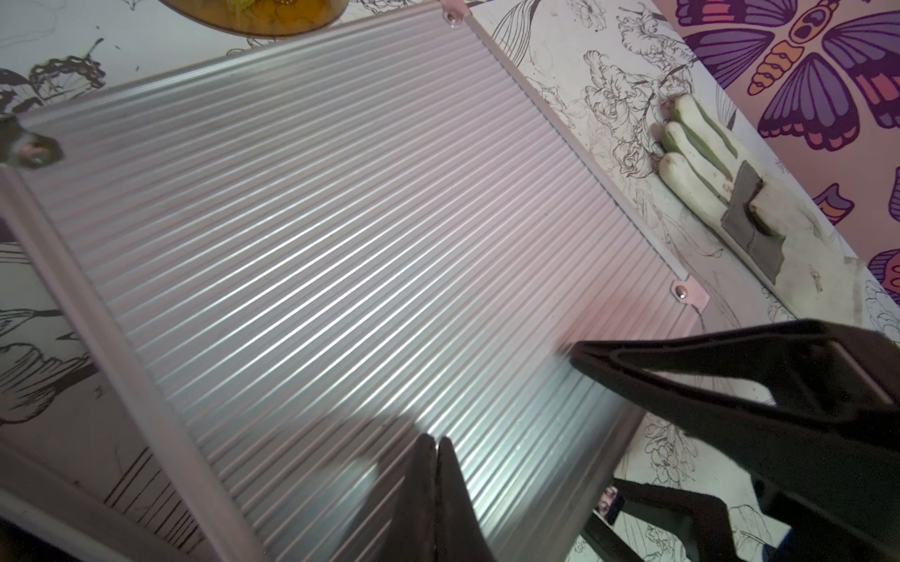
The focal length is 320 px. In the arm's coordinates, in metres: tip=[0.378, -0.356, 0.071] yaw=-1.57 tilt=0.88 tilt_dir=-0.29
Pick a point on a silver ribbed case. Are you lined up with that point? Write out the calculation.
Silver ribbed case: at (329, 239)
Going straight down, the gripper lands at: (437, 454)
Error right in the picture: about -0.038 m
Error up in the picture: about 0.061 m
Picture right, in the arm's axes = (cos(yaw), sin(yaw)) = (cos(-1.57), sin(-1.57)) = (0.001, -1.000)
Picture up, in the arm's axes = (-sin(yaw), cos(yaw)) = (1.000, 0.001)
Move = error right * picture right + error up * picture up = -0.038 * (0.001, -1.000) + 0.061 * (1.000, 0.001) = (0.061, 0.038) m
New position = tip + move = (0.378, -0.356) + (0.061, 0.038) = (0.439, -0.318) m
Distance to move = sqrt(0.061^2 + 0.038^2) = 0.072 m
Lined up (within 0.02 m)? 0.072 >= 0.02, so no
